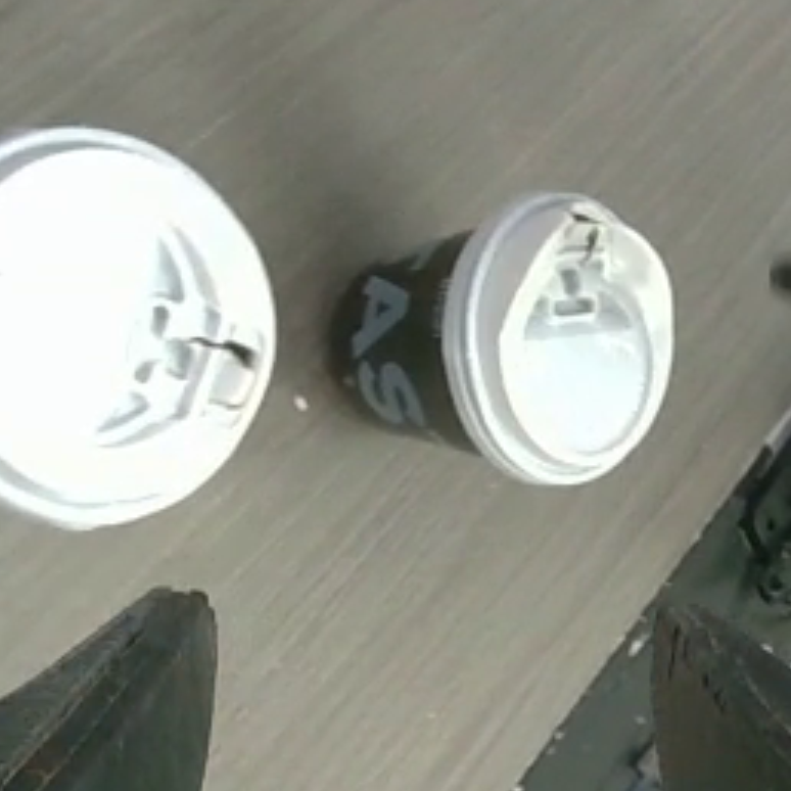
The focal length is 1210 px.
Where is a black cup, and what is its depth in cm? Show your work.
Position in the image: (387, 366)
Endpoints: (399, 259), (402, 434)
Apparent span = sqrt((402 - 399)^2 + (434 - 259)^2) = 175 px
Physical span: about 5.7 cm
Distance = focal length * physical span / apparent span = 1210 * 5.7 / 175 = 39.4 cm
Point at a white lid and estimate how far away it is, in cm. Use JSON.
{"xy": [75, 305], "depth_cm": 26.5}
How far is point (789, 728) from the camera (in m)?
0.10
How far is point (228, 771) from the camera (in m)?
0.41
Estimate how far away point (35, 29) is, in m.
0.35
